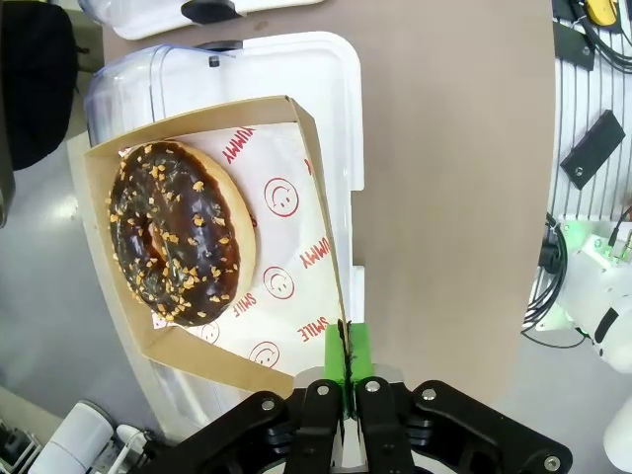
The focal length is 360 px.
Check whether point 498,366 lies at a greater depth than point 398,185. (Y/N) Y
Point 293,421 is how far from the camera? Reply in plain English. That's 9.5 cm.
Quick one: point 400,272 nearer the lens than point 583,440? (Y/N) Y
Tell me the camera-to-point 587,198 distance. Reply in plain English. Approximately 51.2 cm.
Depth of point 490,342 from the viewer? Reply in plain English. That's 48.9 cm.
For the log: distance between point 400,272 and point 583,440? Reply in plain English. Straight line: 229.7 cm.
